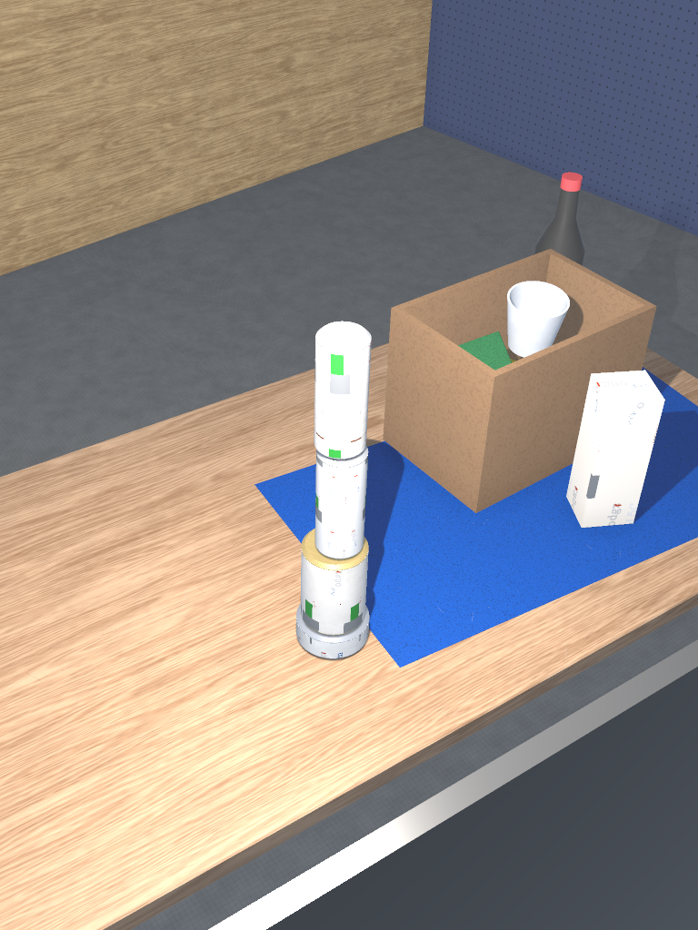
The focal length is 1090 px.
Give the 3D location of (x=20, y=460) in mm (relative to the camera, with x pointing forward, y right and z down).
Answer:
(2911, -878, -13)

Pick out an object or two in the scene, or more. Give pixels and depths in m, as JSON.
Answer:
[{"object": "can", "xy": [332, 588], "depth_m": 1.185}]

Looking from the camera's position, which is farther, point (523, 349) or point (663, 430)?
point (663, 430)

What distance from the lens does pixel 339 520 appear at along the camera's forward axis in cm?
113.5

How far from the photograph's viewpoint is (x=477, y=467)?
1.422 metres

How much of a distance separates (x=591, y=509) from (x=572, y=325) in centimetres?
31.6

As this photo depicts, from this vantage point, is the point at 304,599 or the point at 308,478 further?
the point at 308,478

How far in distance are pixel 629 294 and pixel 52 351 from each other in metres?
2.247

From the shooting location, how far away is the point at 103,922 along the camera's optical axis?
39.34 inches

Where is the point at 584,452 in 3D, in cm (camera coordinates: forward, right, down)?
(141.2, 30.5, -1.6)

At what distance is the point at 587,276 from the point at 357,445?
61.3cm

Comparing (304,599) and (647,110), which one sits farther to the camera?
(647,110)

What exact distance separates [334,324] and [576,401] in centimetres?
54.2

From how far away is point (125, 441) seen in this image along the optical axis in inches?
61.53

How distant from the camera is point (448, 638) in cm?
128.5

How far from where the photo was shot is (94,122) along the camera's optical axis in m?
3.659

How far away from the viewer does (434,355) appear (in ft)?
4.619

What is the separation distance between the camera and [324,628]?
122.6cm
